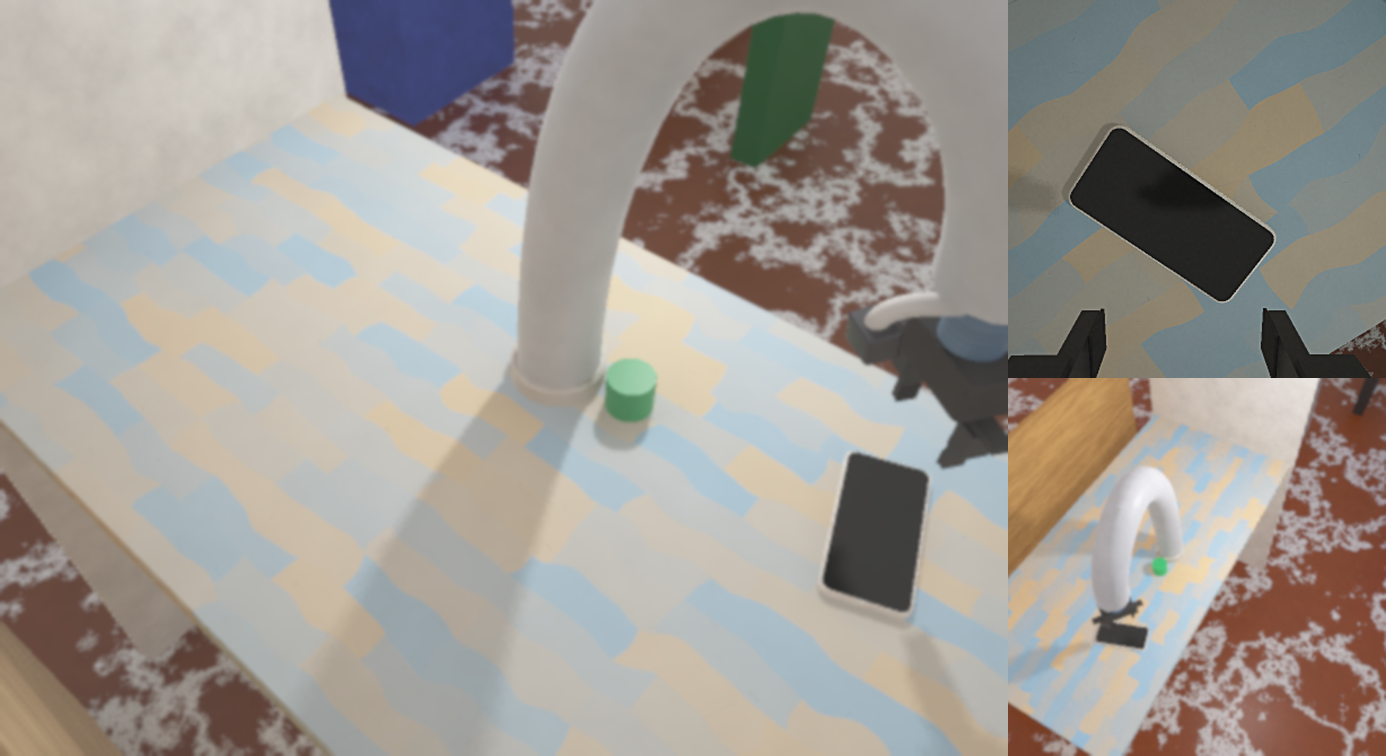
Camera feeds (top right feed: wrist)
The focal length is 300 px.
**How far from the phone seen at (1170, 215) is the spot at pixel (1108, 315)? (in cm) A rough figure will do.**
Estimated: 10 centimetres.

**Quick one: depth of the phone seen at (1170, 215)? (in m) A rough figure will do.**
About 0.22 metres from the camera.

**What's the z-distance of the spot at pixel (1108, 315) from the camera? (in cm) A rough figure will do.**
That's 24 centimetres.

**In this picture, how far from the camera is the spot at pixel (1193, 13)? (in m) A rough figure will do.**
Estimated at 0.20 metres.

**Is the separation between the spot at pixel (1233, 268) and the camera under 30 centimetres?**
Yes

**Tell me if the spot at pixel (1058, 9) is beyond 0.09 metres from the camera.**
Yes

